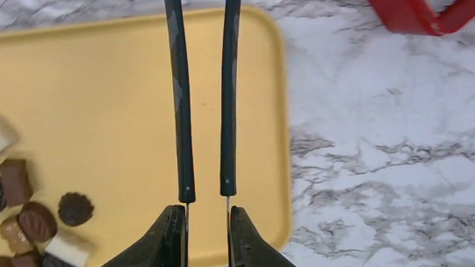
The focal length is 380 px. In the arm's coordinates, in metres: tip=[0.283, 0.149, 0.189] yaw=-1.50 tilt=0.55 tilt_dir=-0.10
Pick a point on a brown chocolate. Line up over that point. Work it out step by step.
Brown chocolate: at (14, 175)
Spot straight below the gripper: (195, 122)
Offset right in the image ≈ -0.141 m
Offset up in the image ≈ -0.032 m
Image right, in the arm's axes = (cos(yaw), sin(yaw)) = (cos(-1.50), sin(-1.50)) = (0.071, -0.997)
Image up, in the arm's axes = (-sin(yaw), cos(yaw)) = (0.997, 0.071)
Move = offset right * image right + offset up * image up = -0.141 * (0.071, -0.997) + (-0.032) * (0.997, 0.071) = (-0.042, 0.138) m
Goal = tip + move = (0.283, 0.149) + (-0.042, 0.138) = (0.241, 0.287) m
Length of the move = sqrt((-0.042)^2 + 0.138^2) = 0.144 m
Lined up to begin with (within 0.02 m)? 0.144 >= 0.02, so no
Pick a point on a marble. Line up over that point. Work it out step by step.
Marble: at (441, 129)
Spot straight below the gripper: (195, 122)
Offset right in the image ≈ 0.220 m
Offset up in the image ≈ -0.016 m
Image right, in the arm's axes = (cos(yaw), sin(yaw)) = (cos(-1.50), sin(-1.50)) = (0.071, -0.997)
Image up, in the arm's axes = (-sin(yaw), cos(yaw)) = (0.997, 0.071)
Move = offset right * image right + offset up * image up = 0.220 * (0.071, -0.997) + (-0.016) * (0.997, 0.071) = (0.000, -0.220) m
Goal = tip + move = (0.283, 0.149) + (0.000, -0.220) = (0.283, -0.071) m
Length of the move = sqrt(0.000^2 + (-0.220)^2) = 0.220 m
Lined up to begin with (within 0.02 m)? 0.220 >= 0.02, so no
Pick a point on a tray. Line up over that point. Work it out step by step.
Tray: at (74, 80)
Spot straight below the gripper: (195, 122)
Offset right in the image ≈ -0.091 m
Offset up in the image ≈ 0.037 m
Image right, in the arm's axes = (cos(yaw), sin(yaw)) = (cos(-1.50), sin(-1.50)) = (0.071, -0.997)
Image up, in the arm's axes = (-sin(yaw), cos(yaw)) = (0.997, 0.071)
Move = offset right * image right + offset up * image up = -0.091 * (0.071, -0.997) + 0.037 * (0.997, 0.071) = (0.030, 0.093) m
Goal = tip + move = (0.283, 0.149) + (0.030, 0.093) = (0.313, 0.242) m
Length of the move = sqrt(0.030^2 + 0.093^2) = 0.098 m
Lined up to begin with (within 0.02 m)? 0.098 >= 0.02, so no
